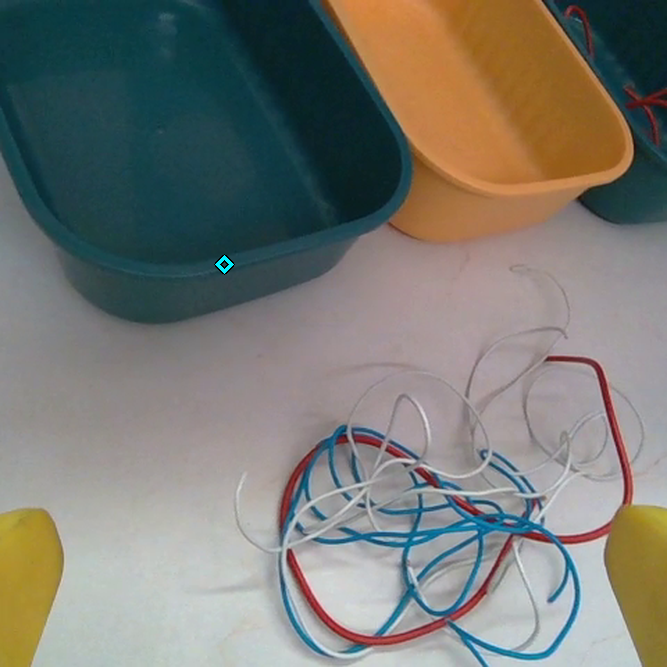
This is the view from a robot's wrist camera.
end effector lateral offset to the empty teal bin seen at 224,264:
Left by 3.7 centimetres
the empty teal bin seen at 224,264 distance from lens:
19.3 centimetres
